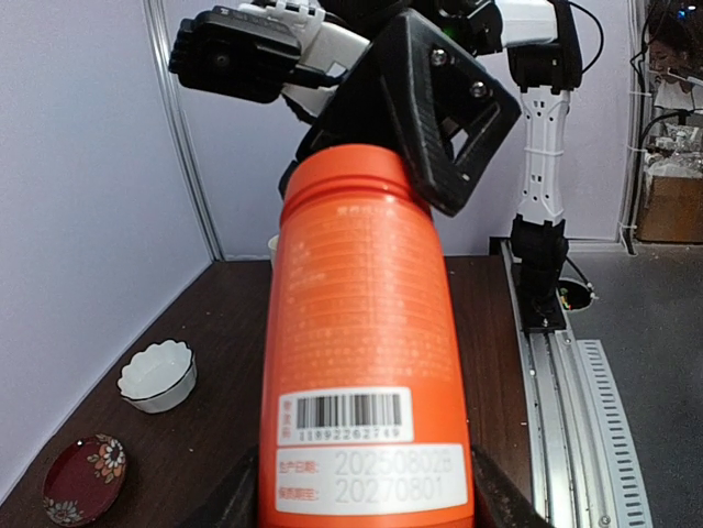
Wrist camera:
**Question:** how far past the spot at pixel x=540, y=19 is the spot at pixel x=646, y=91, depth-wise
Answer in inches.
**Answer:** Estimated 7.6 inches.

**Question:** Q: distance between the spot at pixel x=610, y=178 and the spot at pixel x=331, y=294? Answer in inches.
**Answer:** About 31.1 inches apart.

**Question:** distance the spot at pixel x=646, y=91 and the spot at pixel x=540, y=19
Answer in inches.
**Answer:** About 15.8 inches, straight-line.

**Question:** I want to know how far the spot at pixel x=610, y=178 is from the camera. Answer in inches.
**Answer:** Somewhere near 25.0 inches.

**Question:** Quick sanity check: the spot at pixel x=527, y=106 more than 9.5 inches out from the camera?
**Answer:** yes

**Question:** What's the distance to the spot at pixel x=331, y=294 from the camera position? Answer in inches.
**Answer:** About 3.2 inches from the camera.

**Question:** distance camera the spot at pixel x=603, y=310
Answer in inches.
**Answer:** Its depth is about 20.4 inches.

